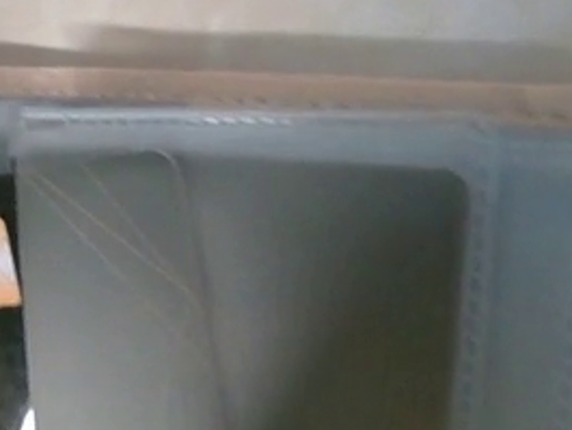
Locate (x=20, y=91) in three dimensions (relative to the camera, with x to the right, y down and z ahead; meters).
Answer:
(-0.036, -0.017, 0.115)

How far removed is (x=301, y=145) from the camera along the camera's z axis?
97 millimetres

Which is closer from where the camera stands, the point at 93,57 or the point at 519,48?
the point at 519,48

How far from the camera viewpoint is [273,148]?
9.7 cm

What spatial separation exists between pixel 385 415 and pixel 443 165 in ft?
0.09

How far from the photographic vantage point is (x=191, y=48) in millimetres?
103

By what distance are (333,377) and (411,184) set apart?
0.02 meters

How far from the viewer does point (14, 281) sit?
101 mm

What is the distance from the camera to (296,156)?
9.7cm

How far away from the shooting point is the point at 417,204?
0.09 metres

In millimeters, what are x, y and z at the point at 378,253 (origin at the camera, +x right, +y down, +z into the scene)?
(10, 4, 94)

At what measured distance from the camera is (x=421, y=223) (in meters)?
0.09

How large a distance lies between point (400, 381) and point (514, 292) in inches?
0.61

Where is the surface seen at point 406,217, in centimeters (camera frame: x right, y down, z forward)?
(1.2, 0.0, 9.3)

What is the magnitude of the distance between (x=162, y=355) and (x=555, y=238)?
0.04 meters

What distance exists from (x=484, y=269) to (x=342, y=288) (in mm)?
15

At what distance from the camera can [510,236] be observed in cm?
8.9

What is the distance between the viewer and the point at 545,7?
0.09 meters
